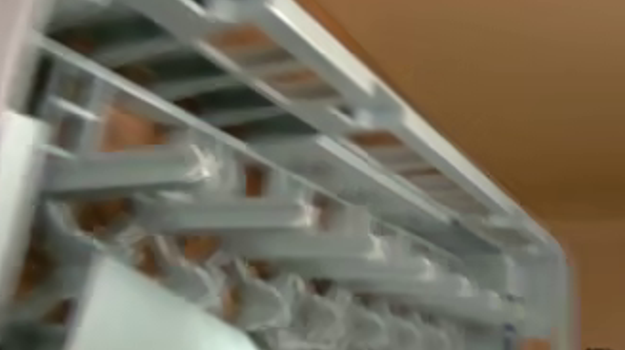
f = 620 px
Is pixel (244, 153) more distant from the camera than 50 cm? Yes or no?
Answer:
No
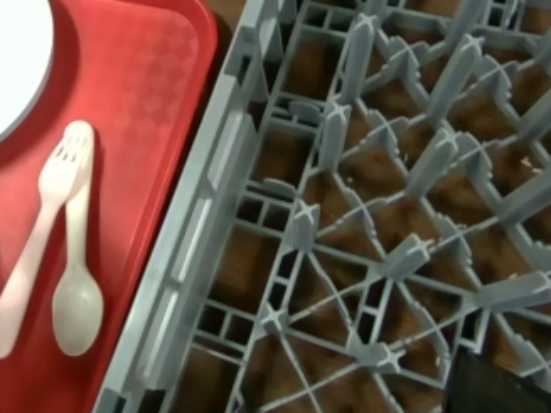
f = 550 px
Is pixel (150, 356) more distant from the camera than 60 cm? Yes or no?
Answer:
No
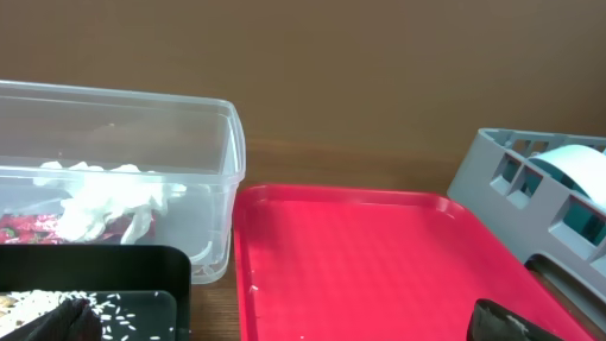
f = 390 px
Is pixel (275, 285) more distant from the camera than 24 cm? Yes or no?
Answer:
Yes
